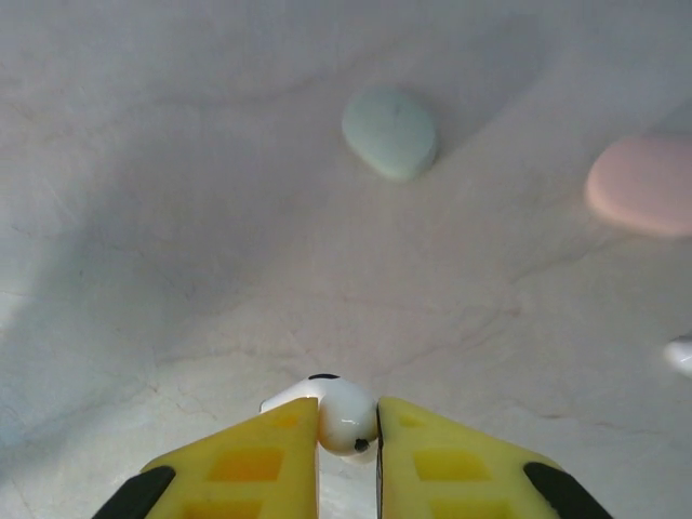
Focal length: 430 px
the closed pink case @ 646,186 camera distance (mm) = 196
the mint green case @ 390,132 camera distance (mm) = 238
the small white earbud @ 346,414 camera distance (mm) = 87
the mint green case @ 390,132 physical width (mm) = 61
